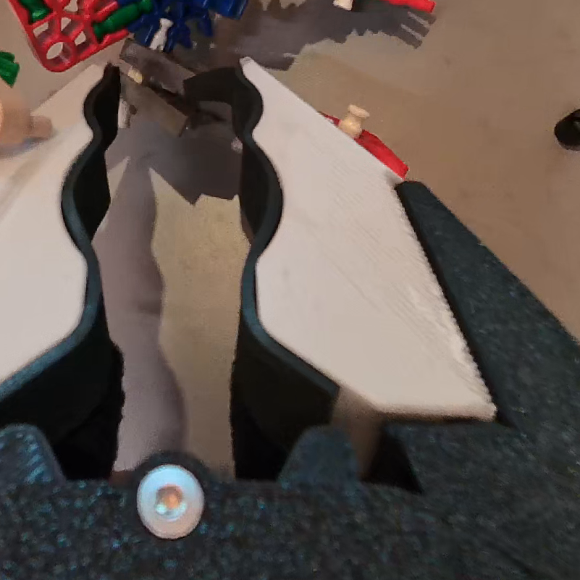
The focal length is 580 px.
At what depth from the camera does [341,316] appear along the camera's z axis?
0.257ft

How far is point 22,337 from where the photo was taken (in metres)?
0.069

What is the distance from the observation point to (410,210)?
0.094 m

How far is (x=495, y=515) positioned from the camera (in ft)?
0.216

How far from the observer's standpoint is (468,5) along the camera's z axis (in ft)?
0.614

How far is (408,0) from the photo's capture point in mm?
164

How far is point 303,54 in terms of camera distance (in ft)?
0.601

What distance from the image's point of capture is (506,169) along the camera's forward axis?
0.185 m

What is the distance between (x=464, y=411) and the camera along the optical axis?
73mm
